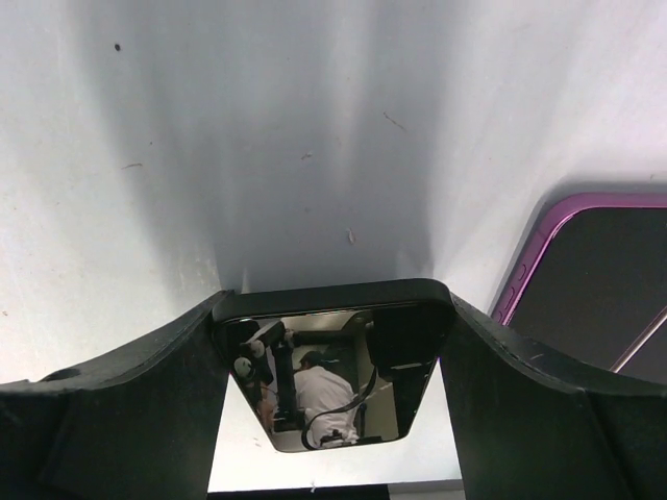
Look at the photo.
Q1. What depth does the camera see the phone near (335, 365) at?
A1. About 148 mm.

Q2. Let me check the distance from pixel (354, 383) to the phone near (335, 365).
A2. roughly 15 mm

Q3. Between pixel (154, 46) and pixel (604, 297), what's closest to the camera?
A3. Closer: pixel (154, 46)

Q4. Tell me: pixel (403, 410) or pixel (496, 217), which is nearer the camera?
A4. I'd say pixel (496, 217).

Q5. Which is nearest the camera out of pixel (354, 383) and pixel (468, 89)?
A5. Pixel (468, 89), I think.

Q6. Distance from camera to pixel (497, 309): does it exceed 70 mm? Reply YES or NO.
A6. YES

